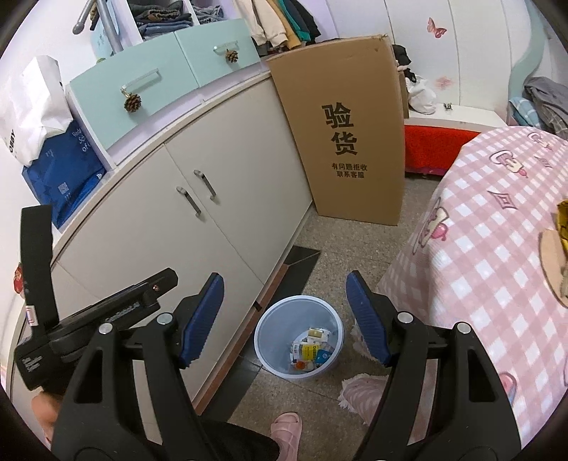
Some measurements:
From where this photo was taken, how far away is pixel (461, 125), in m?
0.762 metres.
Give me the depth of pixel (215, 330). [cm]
67.1 centimetres.
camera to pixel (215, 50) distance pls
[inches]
22.7 inches.
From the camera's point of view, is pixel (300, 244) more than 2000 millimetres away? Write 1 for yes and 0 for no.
0
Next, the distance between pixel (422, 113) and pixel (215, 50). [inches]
40.3 inches.
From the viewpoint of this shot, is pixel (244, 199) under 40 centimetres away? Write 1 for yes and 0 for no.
0
